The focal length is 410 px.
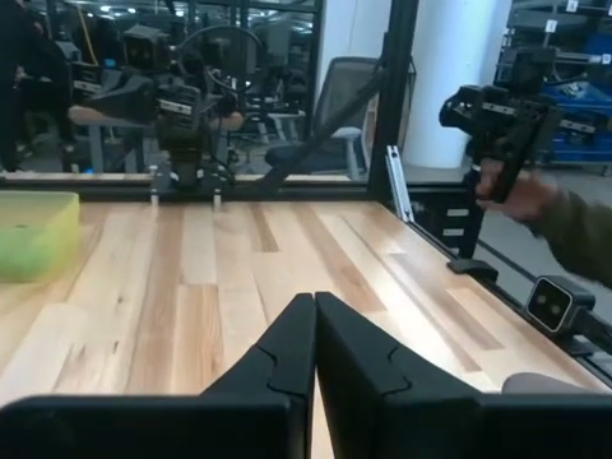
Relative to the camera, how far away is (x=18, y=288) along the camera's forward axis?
1.386 feet

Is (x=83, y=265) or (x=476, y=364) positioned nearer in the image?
(x=476, y=364)

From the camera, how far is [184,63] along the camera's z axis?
60.3 centimetres

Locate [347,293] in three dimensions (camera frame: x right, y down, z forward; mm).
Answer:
(47, 74, 477)

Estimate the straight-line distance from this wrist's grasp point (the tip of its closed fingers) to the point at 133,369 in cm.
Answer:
28.0

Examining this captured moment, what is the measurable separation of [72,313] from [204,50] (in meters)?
0.464

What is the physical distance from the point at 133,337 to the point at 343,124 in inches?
20.51

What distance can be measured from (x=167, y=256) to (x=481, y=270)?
40.8cm

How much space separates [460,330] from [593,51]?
5629mm

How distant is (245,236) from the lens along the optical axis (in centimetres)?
61.1

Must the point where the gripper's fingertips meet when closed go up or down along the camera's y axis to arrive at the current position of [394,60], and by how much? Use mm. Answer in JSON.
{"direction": "up", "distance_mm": 312}

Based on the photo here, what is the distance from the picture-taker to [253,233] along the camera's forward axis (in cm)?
61.8

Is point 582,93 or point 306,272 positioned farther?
point 582,93

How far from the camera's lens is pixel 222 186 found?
0.743 metres

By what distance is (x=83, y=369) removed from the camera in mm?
324

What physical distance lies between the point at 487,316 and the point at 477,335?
0.147 feet

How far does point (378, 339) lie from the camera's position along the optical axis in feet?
0.253

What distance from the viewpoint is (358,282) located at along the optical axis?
19.93 inches

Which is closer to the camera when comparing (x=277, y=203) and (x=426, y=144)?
(x=277, y=203)

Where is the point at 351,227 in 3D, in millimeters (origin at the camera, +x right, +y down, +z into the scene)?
(72, -3, 681)

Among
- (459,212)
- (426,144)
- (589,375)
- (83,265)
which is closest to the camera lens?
(589,375)

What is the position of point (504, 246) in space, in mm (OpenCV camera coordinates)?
(1445, 127, 3110)

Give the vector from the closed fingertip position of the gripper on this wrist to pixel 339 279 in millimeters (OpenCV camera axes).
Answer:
(37, 41, 396)

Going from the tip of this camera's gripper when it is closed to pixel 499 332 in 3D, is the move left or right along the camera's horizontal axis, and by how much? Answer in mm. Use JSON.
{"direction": "right", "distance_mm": 193}

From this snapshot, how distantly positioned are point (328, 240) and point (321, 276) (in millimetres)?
117

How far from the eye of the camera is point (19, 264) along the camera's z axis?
0.425 meters

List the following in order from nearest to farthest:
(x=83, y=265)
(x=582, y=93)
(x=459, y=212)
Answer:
(x=83, y=265) < (x=459, y=212) < (x=582, y=93)
